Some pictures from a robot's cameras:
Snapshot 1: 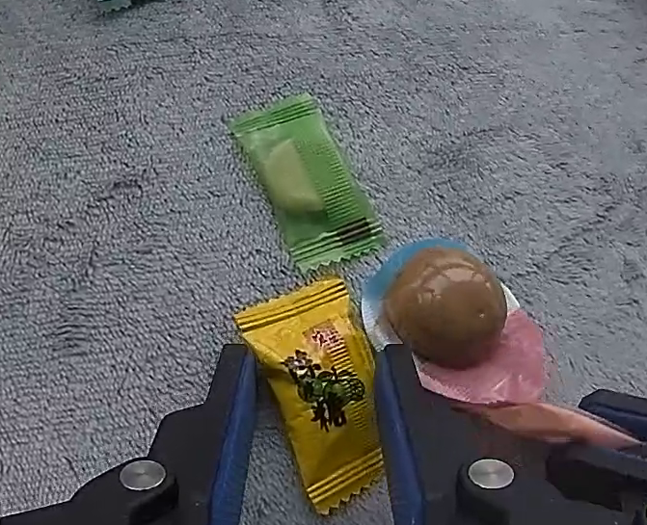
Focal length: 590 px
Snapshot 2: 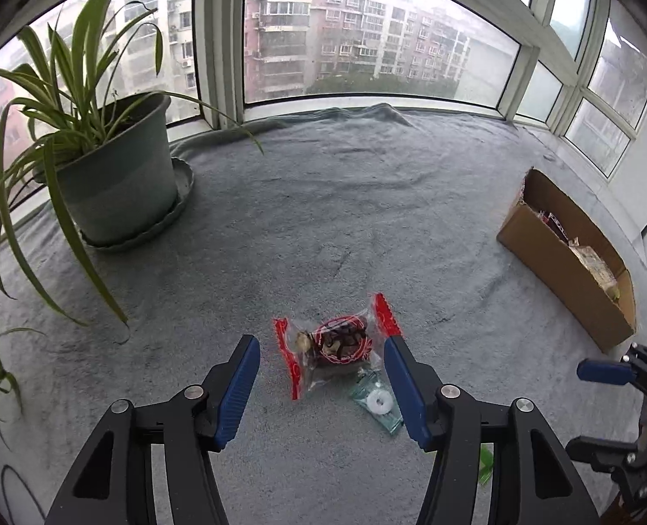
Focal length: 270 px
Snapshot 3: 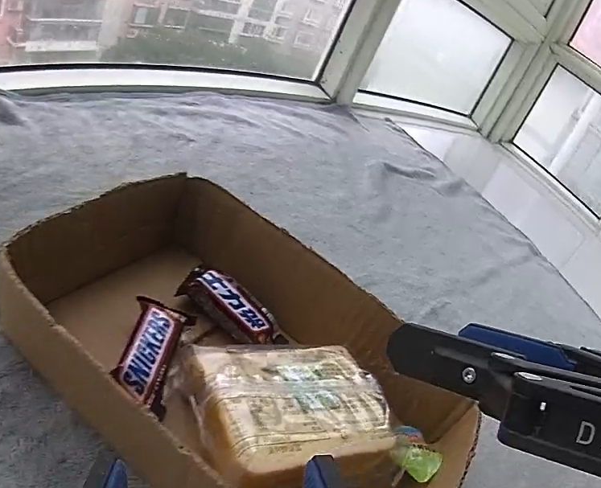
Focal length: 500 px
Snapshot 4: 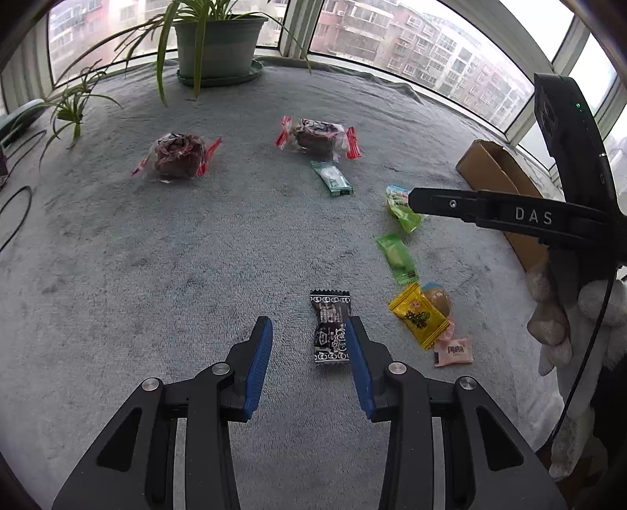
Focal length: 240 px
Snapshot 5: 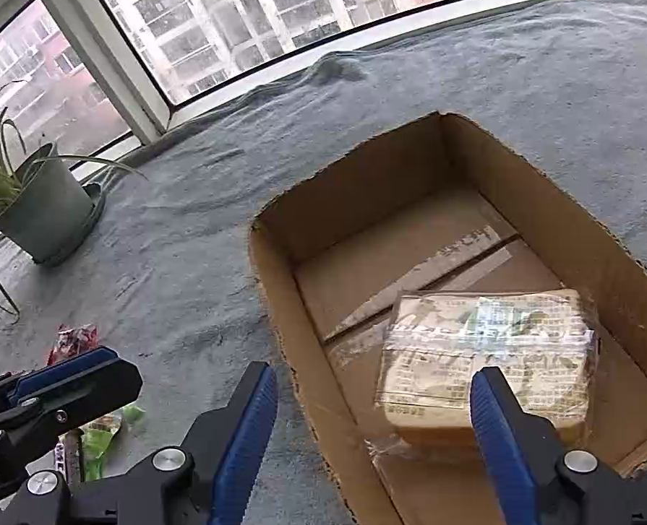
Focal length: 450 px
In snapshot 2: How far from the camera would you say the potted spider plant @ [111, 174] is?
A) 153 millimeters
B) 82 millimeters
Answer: A) 153 millimeters
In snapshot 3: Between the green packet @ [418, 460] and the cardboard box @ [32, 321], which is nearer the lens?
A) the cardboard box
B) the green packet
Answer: A) the cardboard box
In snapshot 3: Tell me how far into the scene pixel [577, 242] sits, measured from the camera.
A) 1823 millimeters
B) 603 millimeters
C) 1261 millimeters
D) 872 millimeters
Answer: C) 1261 millimeters
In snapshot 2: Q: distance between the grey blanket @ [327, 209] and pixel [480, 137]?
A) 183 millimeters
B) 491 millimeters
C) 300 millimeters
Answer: B) 491 millimeters
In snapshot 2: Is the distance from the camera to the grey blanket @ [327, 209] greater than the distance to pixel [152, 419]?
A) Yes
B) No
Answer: A) Yes
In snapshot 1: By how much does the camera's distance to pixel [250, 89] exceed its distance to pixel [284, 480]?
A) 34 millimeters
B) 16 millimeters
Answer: A) 34 millimeters
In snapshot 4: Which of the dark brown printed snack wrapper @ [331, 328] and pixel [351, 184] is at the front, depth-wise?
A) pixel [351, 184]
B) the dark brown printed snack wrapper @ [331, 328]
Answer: B) the dark brown printed snack wrapper @ [331, 328]
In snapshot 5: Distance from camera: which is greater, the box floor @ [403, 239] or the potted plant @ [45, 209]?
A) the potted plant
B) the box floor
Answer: A) the potted plant
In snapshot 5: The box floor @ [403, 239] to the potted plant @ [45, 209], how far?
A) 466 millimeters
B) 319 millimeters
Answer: A) 466 millimeters
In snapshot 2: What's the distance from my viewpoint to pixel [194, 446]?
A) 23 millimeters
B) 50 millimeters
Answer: B) 50 millimeters
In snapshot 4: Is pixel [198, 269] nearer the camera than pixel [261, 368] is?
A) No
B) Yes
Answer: A) No
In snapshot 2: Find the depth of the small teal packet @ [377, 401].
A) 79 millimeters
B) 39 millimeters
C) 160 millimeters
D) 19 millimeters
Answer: C) 160 millimeters
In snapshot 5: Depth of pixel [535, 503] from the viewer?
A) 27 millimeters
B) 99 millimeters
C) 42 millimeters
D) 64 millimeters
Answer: D) 64 millimeters
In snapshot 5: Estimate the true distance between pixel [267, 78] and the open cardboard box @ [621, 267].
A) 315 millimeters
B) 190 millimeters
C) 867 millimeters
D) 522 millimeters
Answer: D) 522 millimeters
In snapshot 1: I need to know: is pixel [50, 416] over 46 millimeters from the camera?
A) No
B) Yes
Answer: B) Yes
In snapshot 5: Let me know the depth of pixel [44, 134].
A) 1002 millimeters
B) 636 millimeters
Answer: B) 636 millimeters
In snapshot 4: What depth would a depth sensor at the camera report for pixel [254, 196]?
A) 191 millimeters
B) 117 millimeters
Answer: A) 191 millimeters
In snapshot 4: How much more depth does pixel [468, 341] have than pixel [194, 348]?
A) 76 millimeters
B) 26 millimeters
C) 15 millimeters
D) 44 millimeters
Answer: D) 44 millimeters
